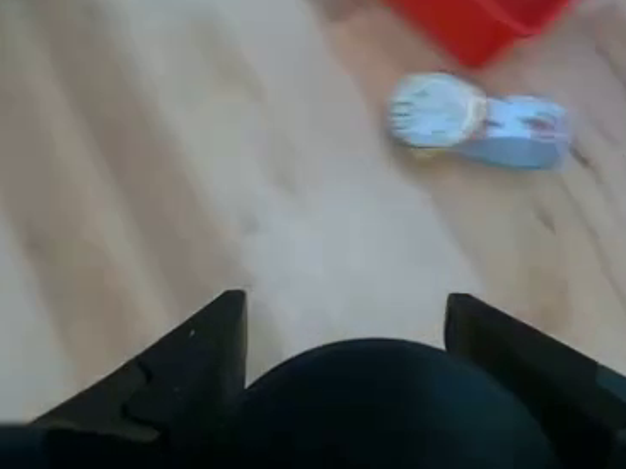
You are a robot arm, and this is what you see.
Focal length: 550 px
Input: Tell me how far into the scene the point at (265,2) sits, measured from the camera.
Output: 11.1 in
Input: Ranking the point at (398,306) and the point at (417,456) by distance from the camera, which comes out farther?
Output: The point at (398,306)
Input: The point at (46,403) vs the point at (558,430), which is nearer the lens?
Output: The point at (558,430)
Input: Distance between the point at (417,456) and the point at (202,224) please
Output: 7.8 in
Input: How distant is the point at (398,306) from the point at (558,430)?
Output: 7.1 in
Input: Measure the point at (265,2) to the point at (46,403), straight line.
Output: 8.4 in
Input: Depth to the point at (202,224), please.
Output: 9.8 in
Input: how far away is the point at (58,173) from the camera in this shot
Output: 9.7 in
